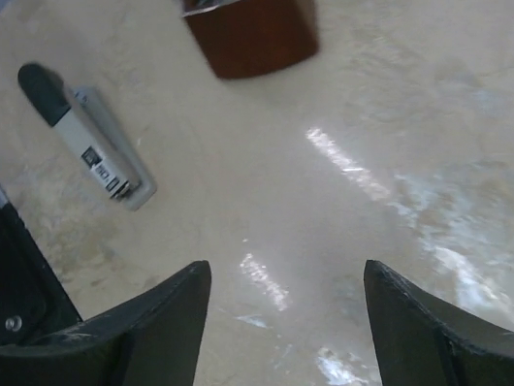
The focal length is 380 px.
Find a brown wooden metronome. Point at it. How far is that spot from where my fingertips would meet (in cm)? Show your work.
Where the fingertips would meet: pixel (285, 269), depth ≈ 14.9 cm
Brown wooden metronome: pixel (252, 30), depth ≈ 27.3 cm
Forward = object depth − fingertip depth = 27.3 − 14.9 = 12.4 cm
Right of the fingertips ≈ -2.5 cm
Down from the fingertips ≈ -15.7 cm
Distance = √(forward² + right² + down²) = √(12.4² + (-2.5)² + (-15.7)²) = 20.2 cm
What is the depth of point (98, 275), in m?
0.333
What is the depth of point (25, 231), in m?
0.366
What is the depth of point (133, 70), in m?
0.364
